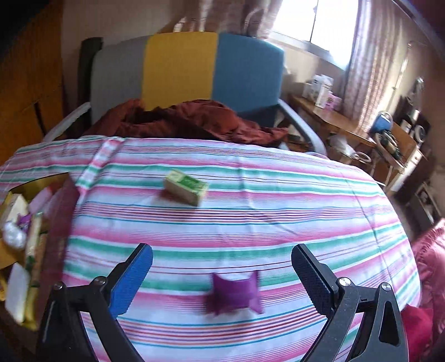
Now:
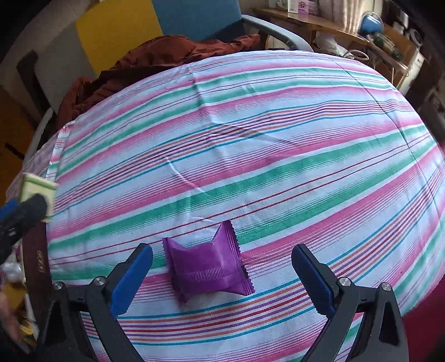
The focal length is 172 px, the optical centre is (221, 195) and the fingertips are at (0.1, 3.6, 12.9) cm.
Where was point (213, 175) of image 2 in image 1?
[245, 242]
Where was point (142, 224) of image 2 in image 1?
[189, 259]
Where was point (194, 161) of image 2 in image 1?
[233, 229]
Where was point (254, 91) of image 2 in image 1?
[279, 190]
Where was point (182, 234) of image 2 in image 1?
[220, 273]
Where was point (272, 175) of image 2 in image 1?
[280, 250]
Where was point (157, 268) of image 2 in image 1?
[196, 291]
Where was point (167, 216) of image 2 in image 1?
[210, 259]
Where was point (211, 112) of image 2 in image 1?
[249, 197]
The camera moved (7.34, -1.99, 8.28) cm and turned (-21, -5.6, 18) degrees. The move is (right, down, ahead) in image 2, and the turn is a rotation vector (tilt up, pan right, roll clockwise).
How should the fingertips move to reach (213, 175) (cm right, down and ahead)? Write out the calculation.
In image 1: (245, 242)
Lens distortion: small
Without the rotation = (245, 242) rotated by (21, 5.6, -18) degrees = (265, 167)
Shift in x = 265 - 213 = 52 px
Pixels from centre = 265 - 221 = 44 px
Depth = (focal length × move right - pixels from centre × move ahead) / shift = (172 × 7.34 - 44 × 8.28) / 52 = (1262.48 - 364.32) / 52 = 898.16 / 52 = 17.3 cm
Right of the camera = (x - centre x) × depth / focal length = (213 - 221) × 17.3 / 172 = -0.8 cm
Down from the camera = (y - centre y) × depth / focal length = (175 - 195) × 17.3 / 172 = -2.0 cm
From the fingertips = (right, down, depth) - fingertips = (-0.8, -2.0, 17.3) - (0.1, 3.6, 12.9) = (-0.9, -5.6, 4.4) cm
Between the fingers? no
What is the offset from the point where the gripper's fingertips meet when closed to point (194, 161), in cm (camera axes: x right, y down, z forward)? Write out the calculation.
In image 1: (233, 229)
Lens distortion: small
Without the rotation = (233, 229) rotated by (21, 5.6, -18) degrees = (250, 158)
Shift in x = 250 - 194 = 56 px
Pixels from centre = 250 - 221 = 29 px
Depth = (focal length × move right - pixels from centre × move ahead) / shift = (172 × 7.34 - 29 × 8.28) / 56 = (1262.48 - 240.12) / 56 = 1022.36 / 56 = 18.3 cm
Right of the camera = (x - centre x) × depth / focal length = (194 - 221) × 18.3 / 172 = -2.9 cm
Down from the camera = (y - centre y) × depth / focal length = (161 - 195) × 18.3 / 172 = -3.6 cm
From the fingertips = (right, down, depth) - fingertips = (-2.9, -3.6, 18.3) - (0.1, 3.6, 12.9) = (-3.0, -7.2, 5.4) cm
Between the fingers? no
